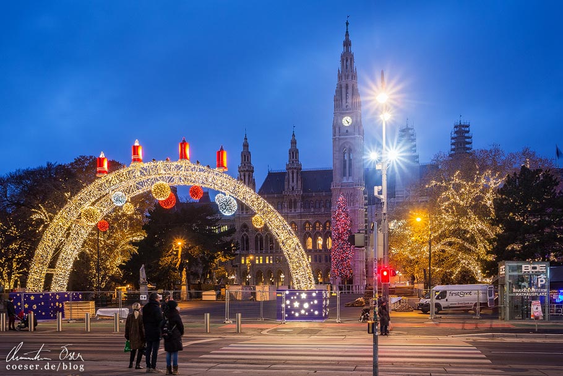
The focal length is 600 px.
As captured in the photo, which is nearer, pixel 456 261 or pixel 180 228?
pixel 456 261

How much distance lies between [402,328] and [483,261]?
21575mm

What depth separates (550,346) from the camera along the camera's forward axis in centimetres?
2056

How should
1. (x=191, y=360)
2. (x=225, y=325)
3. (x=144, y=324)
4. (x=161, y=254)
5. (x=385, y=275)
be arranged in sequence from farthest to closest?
(x=161, y=254) > (x=225, y=325) > (x=385, y=275) > (x=191, y=360) > (x=144, y=324)

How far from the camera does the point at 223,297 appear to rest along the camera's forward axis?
52906mm

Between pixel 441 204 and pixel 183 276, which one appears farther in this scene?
pixel 183 276

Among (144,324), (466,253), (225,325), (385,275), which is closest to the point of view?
(144,324)

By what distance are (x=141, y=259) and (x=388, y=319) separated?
4893cm

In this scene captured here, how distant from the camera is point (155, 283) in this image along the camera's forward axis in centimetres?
7119

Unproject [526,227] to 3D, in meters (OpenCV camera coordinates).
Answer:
(16.81, 2.68, 41.31)

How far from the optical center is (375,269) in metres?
22.4

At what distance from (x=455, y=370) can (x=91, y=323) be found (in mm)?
23297

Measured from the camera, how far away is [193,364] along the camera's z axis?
53.1 ft

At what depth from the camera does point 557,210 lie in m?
43.0

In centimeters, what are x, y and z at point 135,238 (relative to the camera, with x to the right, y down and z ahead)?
(-1452, 505, 5991)

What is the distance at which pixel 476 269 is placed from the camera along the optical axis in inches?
2028

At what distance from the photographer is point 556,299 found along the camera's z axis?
31.6 meters

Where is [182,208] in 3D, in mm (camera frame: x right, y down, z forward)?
(-12386, 2547, 75000)

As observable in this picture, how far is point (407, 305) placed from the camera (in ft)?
146

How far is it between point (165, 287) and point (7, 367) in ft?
183

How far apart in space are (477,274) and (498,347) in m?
32.3

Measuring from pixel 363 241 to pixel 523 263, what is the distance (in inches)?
624

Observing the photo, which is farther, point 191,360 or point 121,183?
point 121,183
